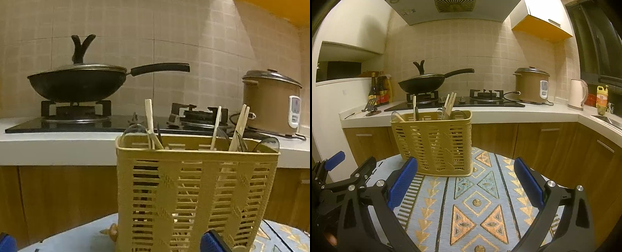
Taking 47 centimetres as the threshold, is the yellow slotted utensil basket @ (x=195, y=200) beyond it from the camera? (yes/no) -> no
I'm trying to figure out if the black wok @ (x=79, y=83) or the point at (x=259, y=59) is closer to the camera. Which? -> the black wok @ (x=79, y=83)
Estimate the distance from the camera to the kitchen counter @ (x=34, y=147). Measure in centimeters. -> 37.9 centimetres
depth from camera for the point at (x=66, y=130)
Measure in centimeters. -> 47.9 centimetres
